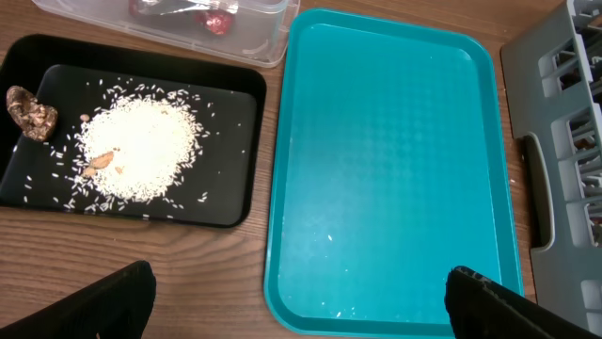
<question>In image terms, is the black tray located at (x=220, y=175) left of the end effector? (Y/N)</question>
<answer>Y.</answer>
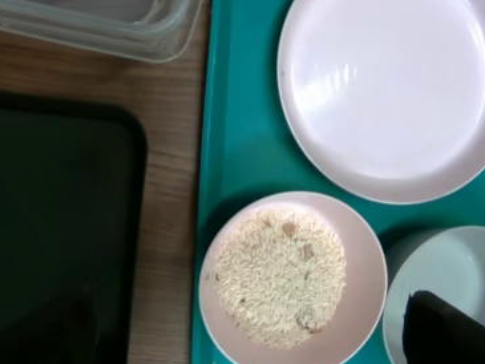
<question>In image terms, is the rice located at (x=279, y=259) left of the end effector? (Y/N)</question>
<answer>N.</answer>
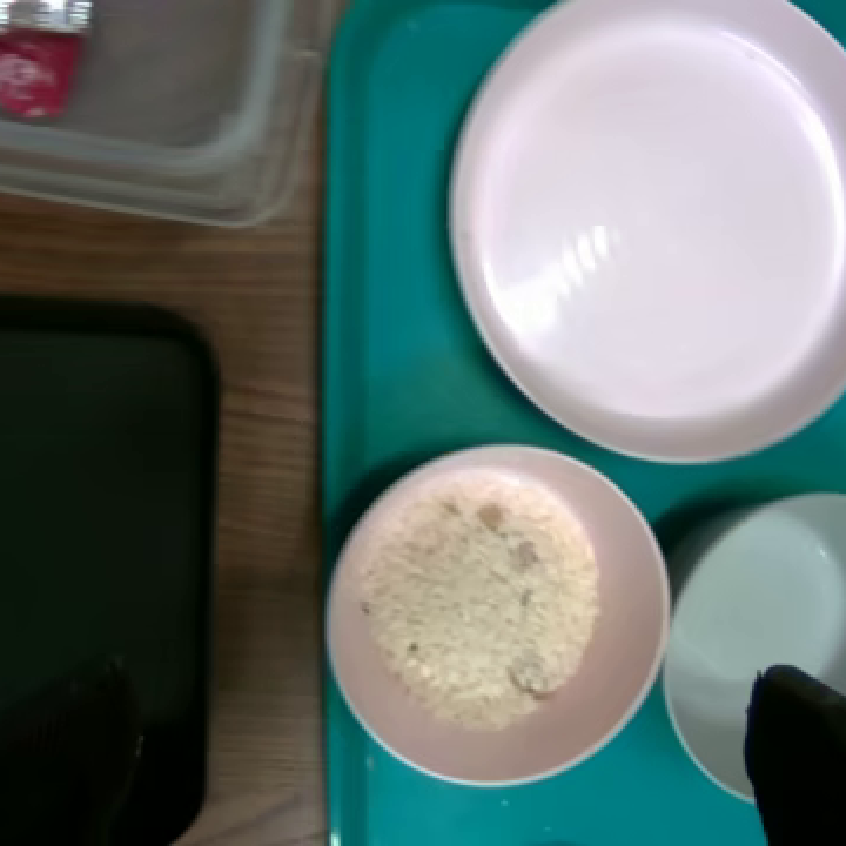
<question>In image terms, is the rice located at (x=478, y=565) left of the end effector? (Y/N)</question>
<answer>N.</answer>
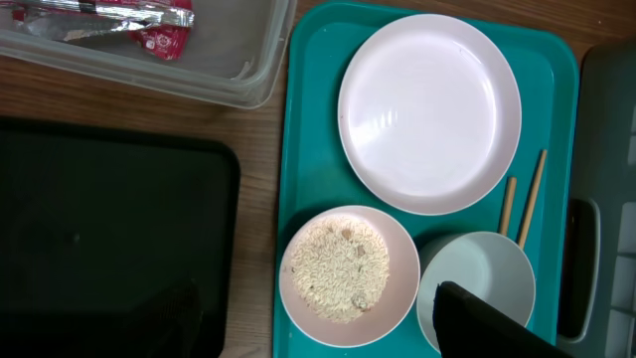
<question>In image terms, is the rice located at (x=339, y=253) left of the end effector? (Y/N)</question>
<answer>N.</answer>
